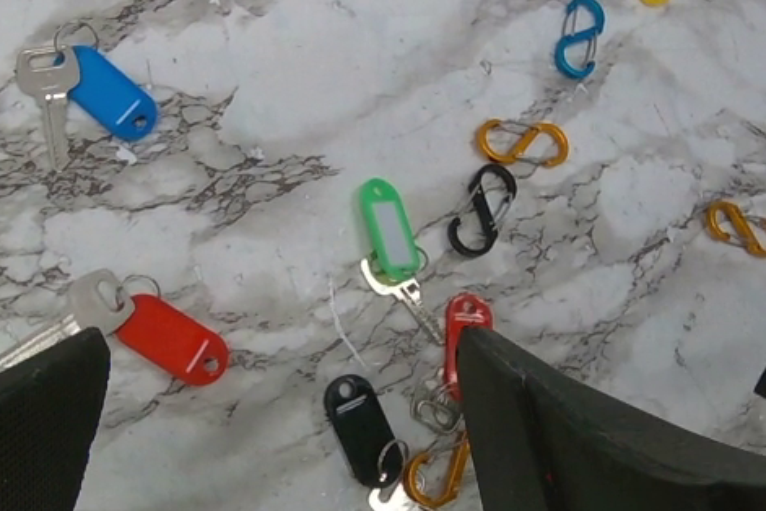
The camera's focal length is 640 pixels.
(1) Which of the red-tagged key @ (x=161, y=334) and the orange clip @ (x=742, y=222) is the more distant one from the gripper's fingertips?
Solution: orange clip
(2) As the frame is displayed, does the silver key @ (x=49, y=82) sit down or up from the orange clip?
Solution: up
(3) To reach the orange clip, which way would the silver key @ (x=49, y=82) need to slide across the image, right or left?
Solution: right
